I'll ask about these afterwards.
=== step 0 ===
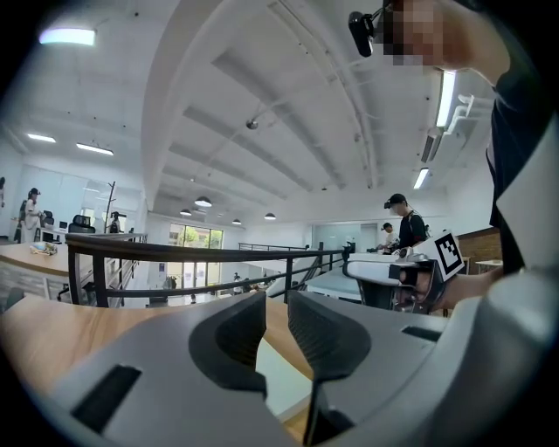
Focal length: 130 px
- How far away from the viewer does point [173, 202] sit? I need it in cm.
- 585 centimetres
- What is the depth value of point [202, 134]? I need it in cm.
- 286 centimetres
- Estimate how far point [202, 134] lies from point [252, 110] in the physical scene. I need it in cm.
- 161 centimetres
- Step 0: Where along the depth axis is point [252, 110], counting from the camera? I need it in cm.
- 229 centimetres
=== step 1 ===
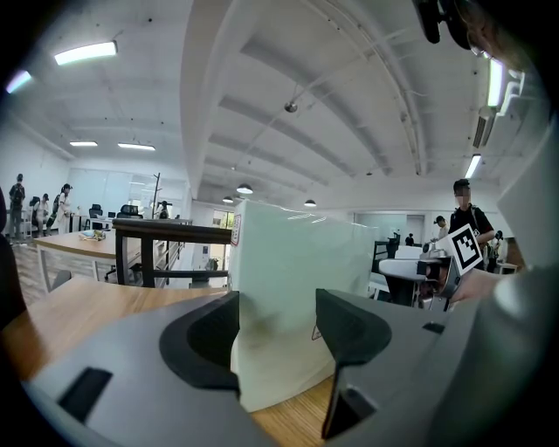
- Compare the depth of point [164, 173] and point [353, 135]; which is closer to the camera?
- point [353, 135]
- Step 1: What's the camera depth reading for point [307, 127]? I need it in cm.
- 306 centimetres
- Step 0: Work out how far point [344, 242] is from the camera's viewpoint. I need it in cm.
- 595 centimetres
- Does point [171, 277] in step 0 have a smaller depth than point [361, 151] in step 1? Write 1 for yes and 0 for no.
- 0
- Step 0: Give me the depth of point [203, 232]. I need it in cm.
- 693 centimetres
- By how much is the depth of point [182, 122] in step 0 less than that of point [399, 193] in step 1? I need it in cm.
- 167 centimetres
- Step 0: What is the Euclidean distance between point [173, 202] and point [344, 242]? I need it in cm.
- 893 centimetres
